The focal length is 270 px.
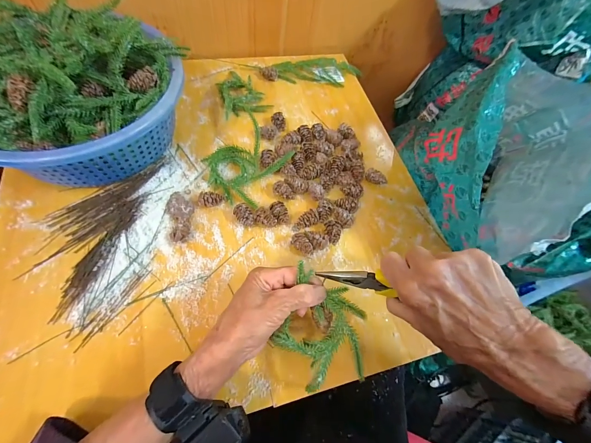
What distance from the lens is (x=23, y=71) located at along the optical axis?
0.937 feet

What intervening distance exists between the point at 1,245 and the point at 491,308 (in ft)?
1.703

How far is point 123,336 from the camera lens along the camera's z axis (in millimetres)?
297

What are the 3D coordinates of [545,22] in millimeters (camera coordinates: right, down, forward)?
(413, -328, 445)

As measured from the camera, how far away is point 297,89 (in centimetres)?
53.1

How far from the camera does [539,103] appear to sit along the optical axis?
0.468m

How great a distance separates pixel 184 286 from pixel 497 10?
72.1cm

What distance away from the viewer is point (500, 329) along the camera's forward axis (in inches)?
7.62

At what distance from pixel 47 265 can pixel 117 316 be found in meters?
0.110

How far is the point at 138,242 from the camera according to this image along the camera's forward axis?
1.125 feet

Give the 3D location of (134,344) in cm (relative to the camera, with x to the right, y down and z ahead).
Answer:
(-17.6, 13.5, 29.5)

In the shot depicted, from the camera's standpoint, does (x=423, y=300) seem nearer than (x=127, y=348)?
Yes

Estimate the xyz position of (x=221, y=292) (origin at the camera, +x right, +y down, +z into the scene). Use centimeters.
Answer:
(-9.2, 8.8, 33.3)

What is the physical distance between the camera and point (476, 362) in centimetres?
19.9

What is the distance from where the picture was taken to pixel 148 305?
1.034ft

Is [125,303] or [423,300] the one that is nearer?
[423,300]

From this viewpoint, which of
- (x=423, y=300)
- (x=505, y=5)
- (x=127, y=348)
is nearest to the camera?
(x=423, y=300)

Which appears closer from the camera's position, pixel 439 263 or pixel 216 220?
pixel 439 263

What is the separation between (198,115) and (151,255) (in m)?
0.261

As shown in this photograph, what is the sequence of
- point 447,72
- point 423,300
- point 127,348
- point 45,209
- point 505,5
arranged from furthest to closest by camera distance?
point 447,72
point 505,5
point 45,209
point 127,348
point 423,300

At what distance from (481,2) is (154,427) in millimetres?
738

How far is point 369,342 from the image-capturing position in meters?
0.327

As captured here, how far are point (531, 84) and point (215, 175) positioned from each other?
52.9cm
